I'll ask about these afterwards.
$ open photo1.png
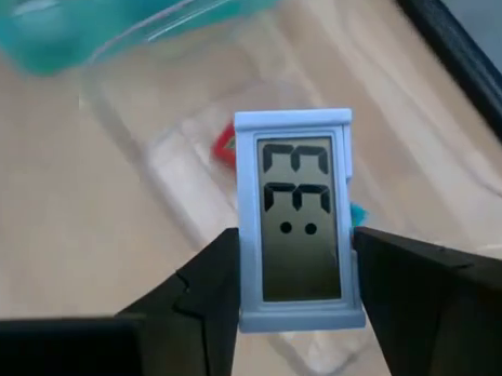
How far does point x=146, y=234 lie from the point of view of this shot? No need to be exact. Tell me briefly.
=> The camera is 264 millimeters from point x=146, y=234.
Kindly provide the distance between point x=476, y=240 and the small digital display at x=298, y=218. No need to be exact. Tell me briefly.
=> My estimate is 285 millimeters.
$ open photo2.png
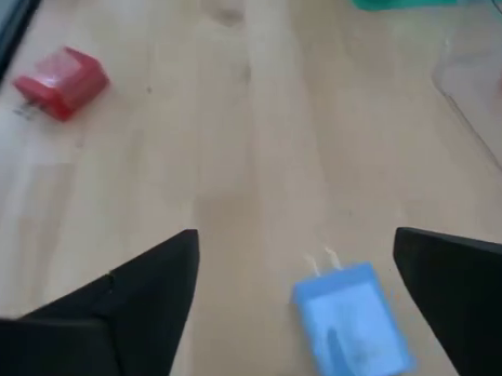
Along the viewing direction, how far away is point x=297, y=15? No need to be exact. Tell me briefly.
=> Point x=297, y=15 sits about 359 millimeters away.
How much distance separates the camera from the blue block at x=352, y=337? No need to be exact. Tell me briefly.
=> Estimated at 172 millimeters.
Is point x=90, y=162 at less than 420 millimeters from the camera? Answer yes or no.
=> yes
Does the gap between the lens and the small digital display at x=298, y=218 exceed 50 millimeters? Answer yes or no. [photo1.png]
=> yes
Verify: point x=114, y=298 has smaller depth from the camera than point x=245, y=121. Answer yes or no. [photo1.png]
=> no
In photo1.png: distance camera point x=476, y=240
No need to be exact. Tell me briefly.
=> I'd estimate 308 millimeters.
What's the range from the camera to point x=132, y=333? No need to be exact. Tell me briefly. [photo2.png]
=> The depth is 67 millimeters.
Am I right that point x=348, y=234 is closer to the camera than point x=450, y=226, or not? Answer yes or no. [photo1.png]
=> yes
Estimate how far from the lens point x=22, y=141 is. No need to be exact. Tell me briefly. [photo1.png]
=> Looks like 270 millimeters.
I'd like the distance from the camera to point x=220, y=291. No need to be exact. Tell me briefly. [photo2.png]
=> It's 217 millimeters away.
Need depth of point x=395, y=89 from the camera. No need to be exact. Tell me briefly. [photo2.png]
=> About 293 millimeters.
